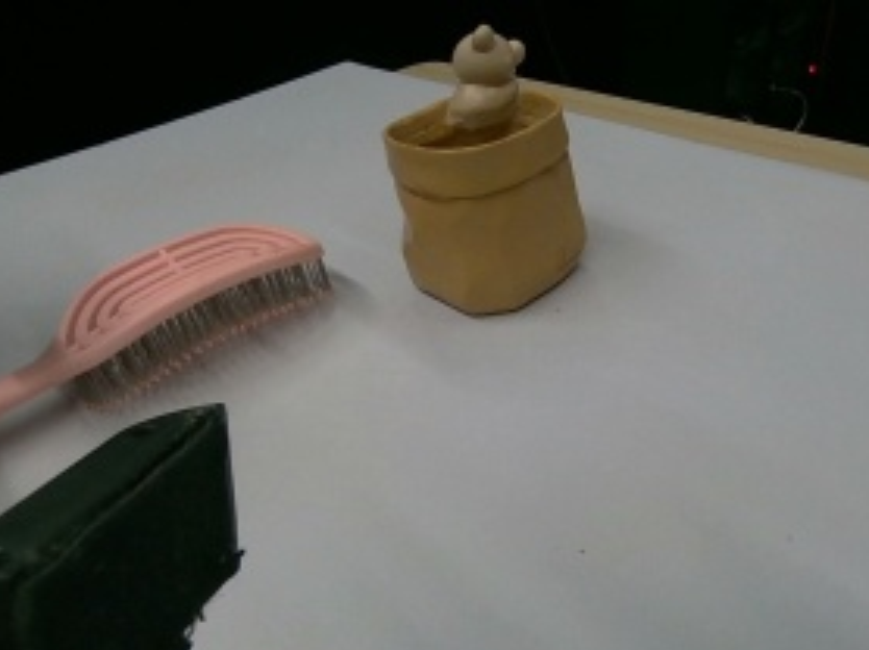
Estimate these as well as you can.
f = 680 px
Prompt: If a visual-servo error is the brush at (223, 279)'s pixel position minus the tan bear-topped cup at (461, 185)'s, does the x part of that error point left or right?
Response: left

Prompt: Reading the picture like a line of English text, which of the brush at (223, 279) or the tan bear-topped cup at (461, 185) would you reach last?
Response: the tan bear-topped cup

